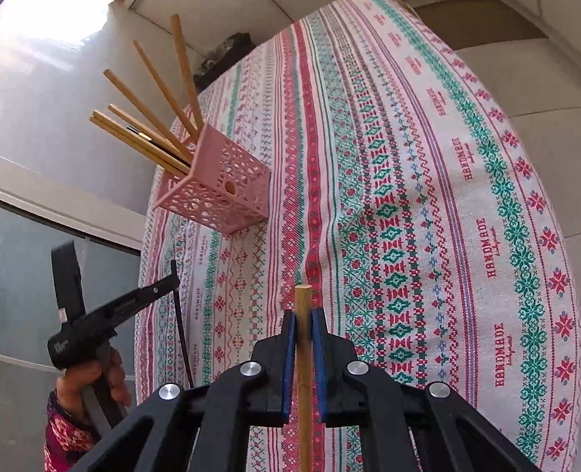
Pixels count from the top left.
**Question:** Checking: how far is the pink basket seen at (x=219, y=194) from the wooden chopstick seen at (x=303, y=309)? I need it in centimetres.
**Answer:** 15.2 centimetres.

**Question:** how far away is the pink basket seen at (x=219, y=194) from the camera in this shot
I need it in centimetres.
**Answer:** 22.9 centimetres.

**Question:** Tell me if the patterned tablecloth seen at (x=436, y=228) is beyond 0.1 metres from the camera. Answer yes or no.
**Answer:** Yes.

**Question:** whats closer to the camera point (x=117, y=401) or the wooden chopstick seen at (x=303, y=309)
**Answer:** The wooden chopstick seen at (x=303, y=309).

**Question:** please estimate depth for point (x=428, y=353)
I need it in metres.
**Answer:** 0.139 metres.

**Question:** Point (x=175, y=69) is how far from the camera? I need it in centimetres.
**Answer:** 78.8 centimetres.

